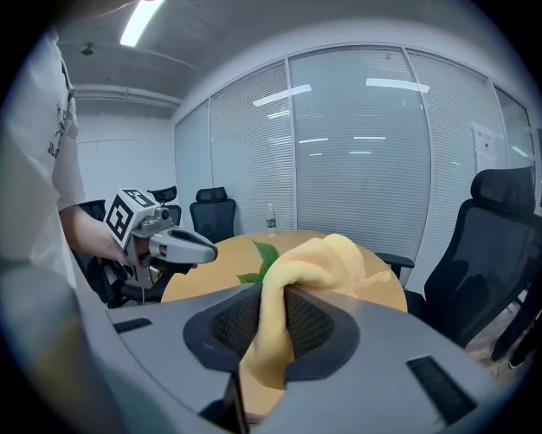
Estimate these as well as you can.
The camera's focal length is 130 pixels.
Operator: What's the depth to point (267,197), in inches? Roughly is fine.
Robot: 50 inches
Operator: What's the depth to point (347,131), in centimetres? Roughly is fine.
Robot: 82 centimetres
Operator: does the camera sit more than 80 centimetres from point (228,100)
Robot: Yes
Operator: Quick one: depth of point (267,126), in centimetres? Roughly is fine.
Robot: 109 centimetres
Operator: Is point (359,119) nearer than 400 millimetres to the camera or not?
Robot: No
